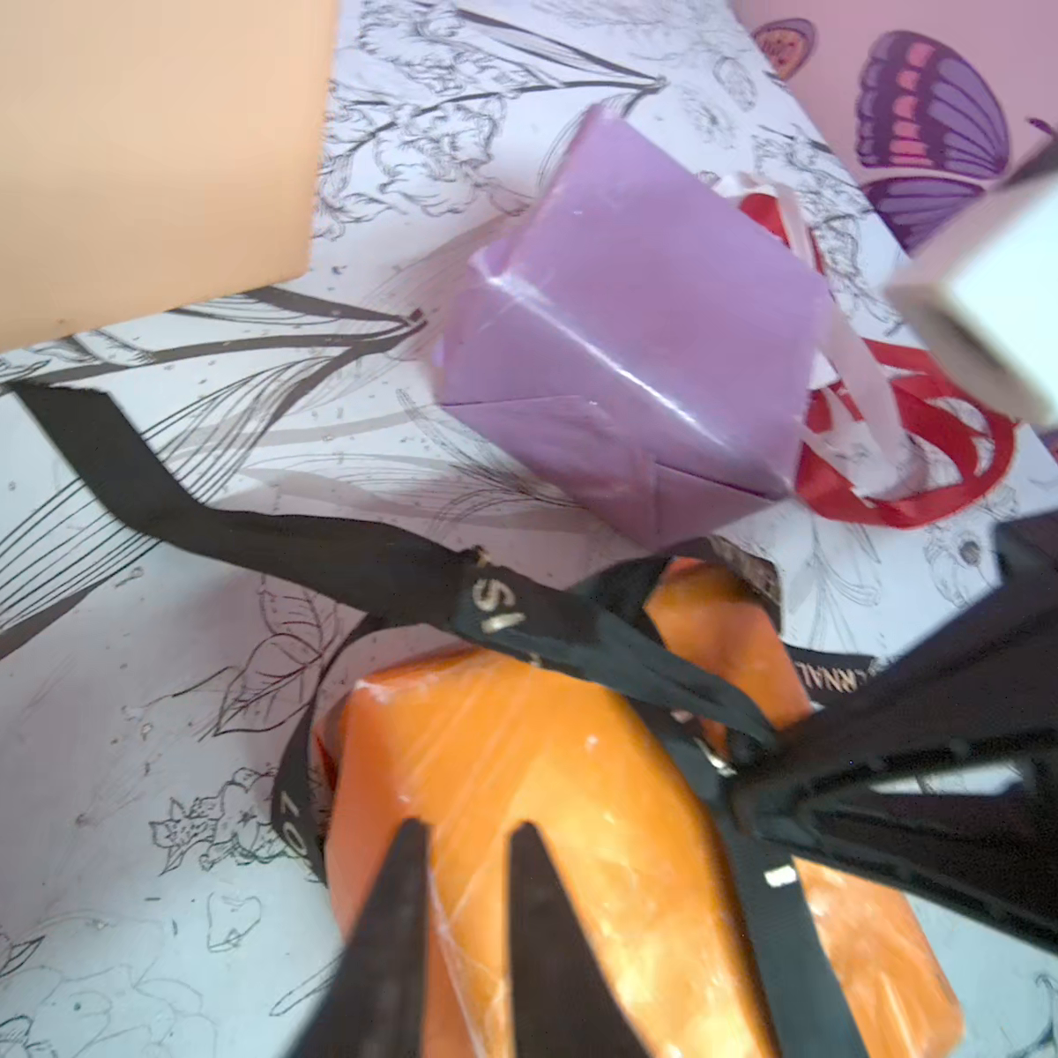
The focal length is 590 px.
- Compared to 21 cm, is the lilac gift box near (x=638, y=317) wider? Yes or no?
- No
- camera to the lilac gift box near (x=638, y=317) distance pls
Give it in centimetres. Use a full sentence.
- The range from the camera to the lilac gift box near (x=638, y=317) is 22.1 cm.
